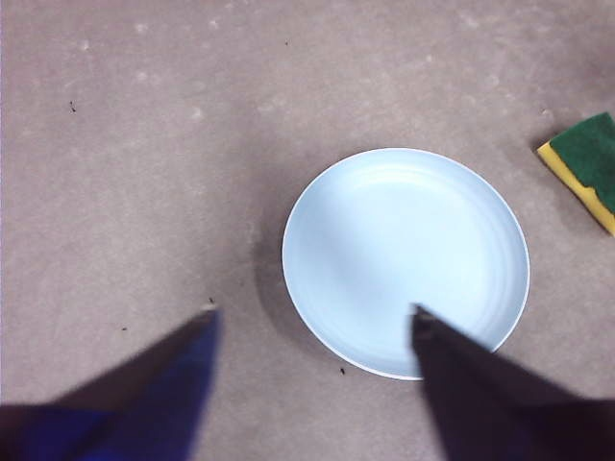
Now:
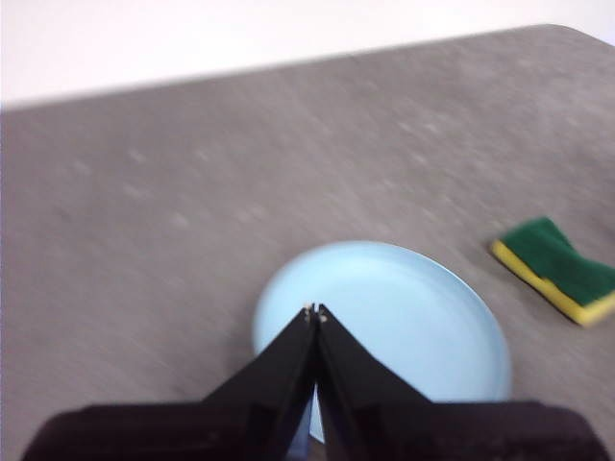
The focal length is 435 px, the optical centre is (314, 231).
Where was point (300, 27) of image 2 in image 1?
out of view
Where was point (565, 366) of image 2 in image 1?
[590, 282]
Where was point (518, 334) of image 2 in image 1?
[548, 248]
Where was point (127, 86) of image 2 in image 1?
out of view
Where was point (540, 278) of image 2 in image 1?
[583, 185]
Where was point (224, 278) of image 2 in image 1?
[249, 184]
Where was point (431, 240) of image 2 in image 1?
[471, 136]
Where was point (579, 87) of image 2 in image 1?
out of view
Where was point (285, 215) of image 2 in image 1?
[311, 106]
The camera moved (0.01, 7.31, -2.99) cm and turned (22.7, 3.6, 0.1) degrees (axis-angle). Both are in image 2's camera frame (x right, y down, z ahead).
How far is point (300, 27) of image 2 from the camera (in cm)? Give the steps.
In image 1: out of view, so can't triangulate
Depth by eye ~ 75.8 cm
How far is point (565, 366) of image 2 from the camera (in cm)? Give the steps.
In image 1: (590, 282)
Lens distortion: small
With the camera's turn undone = (590, 282) rotated by (-22.7, -3.6, -0.1) degrees = (587, 469)
Disparity in y = 469 - 366 = 103 px
Pixels from centre = 469 - 231 = 238 px
Depth = (focal length * move down - pixels from centre * move ahead) / disparity = (435 * 7.31 - 238 * (-2.99)) / 103 = (3179.85 - (-711.62)) / 103 = 3891.47 / 103 = 37.8 cm
